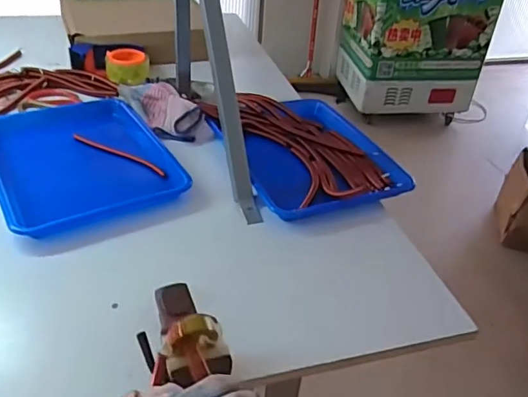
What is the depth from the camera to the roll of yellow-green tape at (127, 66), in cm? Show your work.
Edge pixels: (105, 66), (149, 66)
True span across the line of sight ≈ 9.2 cm
Apparent span = 149 − 105 = 44 px
Focal length ≈ 500 px
Distance = focal length × true span / apparent span = 500 × 9.2 / 44 = 104.5 cm
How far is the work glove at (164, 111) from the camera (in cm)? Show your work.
Edge pixels: (119, 85), (209, 134)
True span across the line of sight ≈ 18.7 cm
Apparent span = √((209 − 119)² + (134 − 85)²) = 102 px
Distance = focal length × true span / apparent span = 500 × 18.7 / 102 = 91.7 cm
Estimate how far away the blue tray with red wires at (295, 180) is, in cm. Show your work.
Edge pixels: (250, 180), (414, 180)
True span across the line of sight ≈ 27.8 cm
Apparent span = 414 − 250 = 164 px
Distance = focal length × true span / apparent span = 500 × 27.8 / 164 = 84.8 cm
